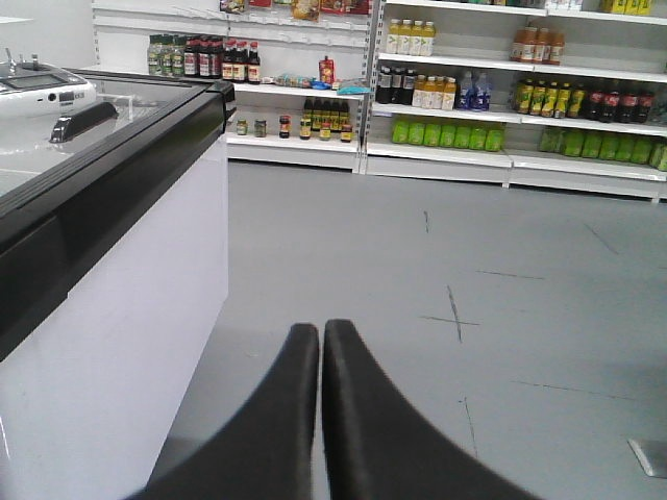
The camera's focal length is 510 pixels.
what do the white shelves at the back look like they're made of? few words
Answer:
painted metal, by the look of it
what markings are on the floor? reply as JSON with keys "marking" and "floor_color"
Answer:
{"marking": "thin dark broken lines", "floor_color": "grey"}
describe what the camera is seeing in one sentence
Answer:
A simulated-looking shop interior with a white counter on the left, shelves stocked with bottles and jars along the back, and a dark gripper poking in from the bottom.
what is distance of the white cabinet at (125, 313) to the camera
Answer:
Approximately 0.63 metres.
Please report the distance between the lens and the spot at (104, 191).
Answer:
Approximately 0.52 metres.
